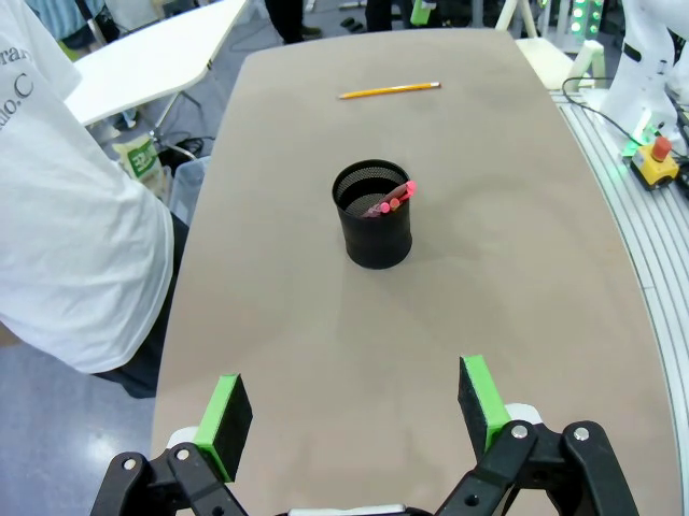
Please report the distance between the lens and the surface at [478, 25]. 2019 mm
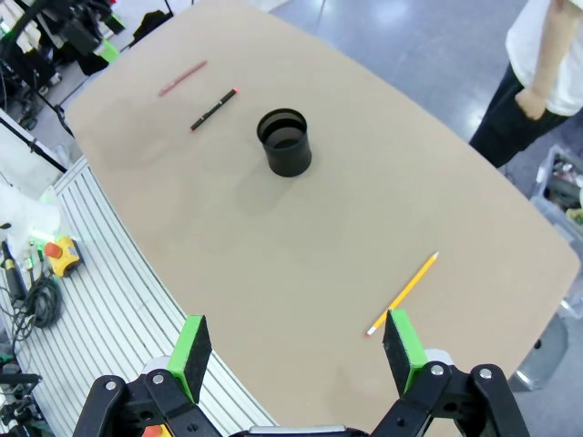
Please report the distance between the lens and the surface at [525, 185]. 1475 mm
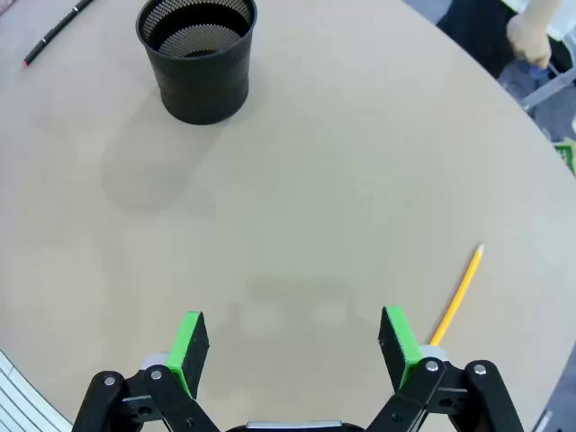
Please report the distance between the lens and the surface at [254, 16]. 185 mm
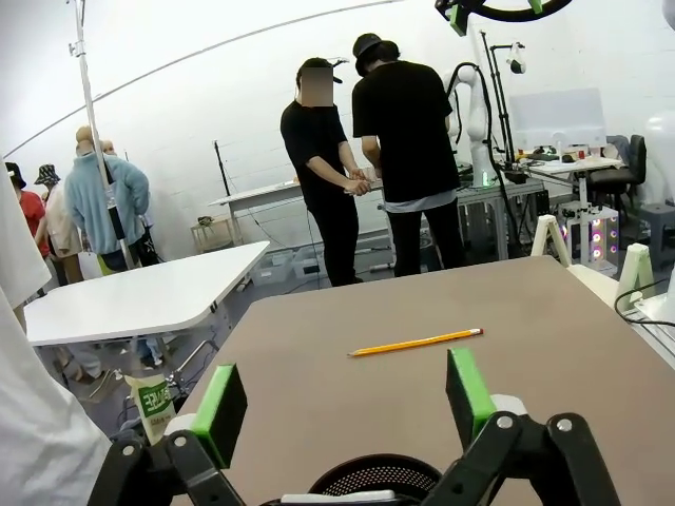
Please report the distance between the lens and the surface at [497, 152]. 2540 mm
